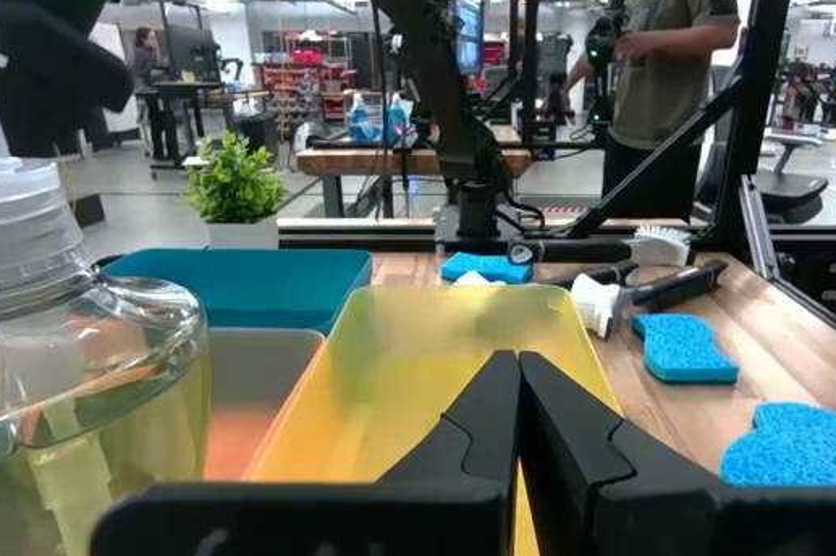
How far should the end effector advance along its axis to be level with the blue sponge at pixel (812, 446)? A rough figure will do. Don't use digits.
twenty centimetres

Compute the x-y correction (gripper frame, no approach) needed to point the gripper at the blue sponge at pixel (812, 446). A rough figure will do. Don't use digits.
twenty-two centimetres right; seventeen centimetres down

